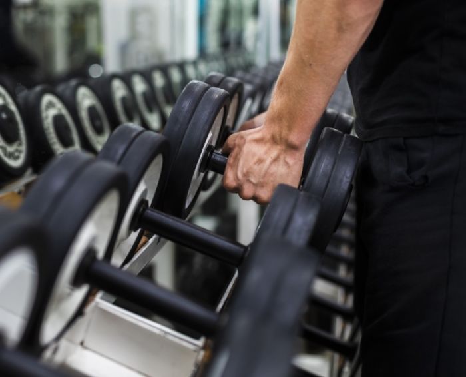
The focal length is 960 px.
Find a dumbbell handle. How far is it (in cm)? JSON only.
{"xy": [151, 296], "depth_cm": 90.6}
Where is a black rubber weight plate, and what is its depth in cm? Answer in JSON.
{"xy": [67, 235], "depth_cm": 83.9}
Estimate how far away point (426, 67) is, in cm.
114.4
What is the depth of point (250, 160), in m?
1.211
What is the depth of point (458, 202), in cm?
113.8
